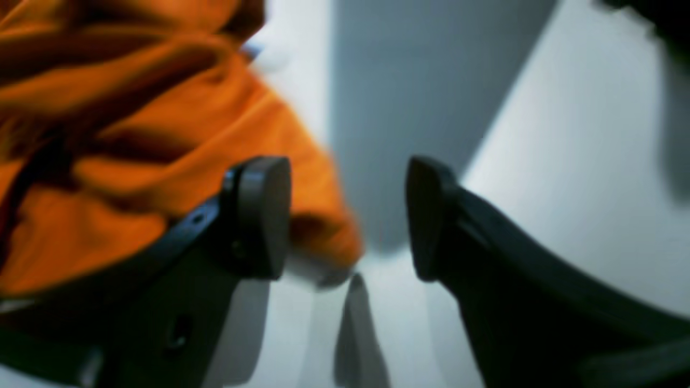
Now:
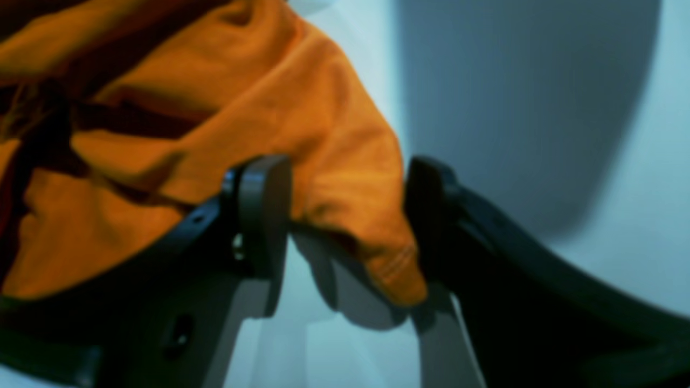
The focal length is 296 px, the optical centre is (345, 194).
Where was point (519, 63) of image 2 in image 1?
[404, 120]
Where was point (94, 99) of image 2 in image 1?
[96, 136]
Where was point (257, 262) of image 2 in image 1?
on the gripper
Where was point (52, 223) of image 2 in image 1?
[45, 228]
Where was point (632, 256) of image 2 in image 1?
hidden
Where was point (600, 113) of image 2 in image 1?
[453, 156]
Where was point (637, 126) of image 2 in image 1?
[475, 165]
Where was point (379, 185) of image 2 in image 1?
[298, 200]
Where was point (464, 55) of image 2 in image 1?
[368, 112]
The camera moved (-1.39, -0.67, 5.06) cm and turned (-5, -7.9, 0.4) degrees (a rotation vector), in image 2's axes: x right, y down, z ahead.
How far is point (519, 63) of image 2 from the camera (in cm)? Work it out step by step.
In image 1: (404, 120)
Lens distortion: small
Corrected for the turn = (404, 120) rotated by (5, 7.9, -0.4) degrees = (450, 88)
Disparity in x = 450 − 519 = -69 px
Pixels from centre = 450 − 345 = 105 px
Depth = (focal length × move right − pixels from centre × move ahead) / disparity = (296 × (-1.39) − 105 × 5.06) / (-69) = (-411.44 − 531.3) / (-69) = -942.74 / (-69) = 13.7 cm
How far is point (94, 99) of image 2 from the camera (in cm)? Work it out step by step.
In image 1: (96, 136)
Lens distortion: small
Corrected for the turn = (96, 136) rotated by (5, 7.9, -0.4) degrees = (154, 117)
Disparity in x = 154 − 94 = 60 px
Pixels from centre = 154 − 345 = -191 px
Depth = (focal length × move right − pixels from centre × move ahead) / disparity = (296 × (-1.39) − (-191) × 5.06) / 60 = (-411.44 − (-966.46)) / 60 = 555.02 / 60 = 9.3 cm
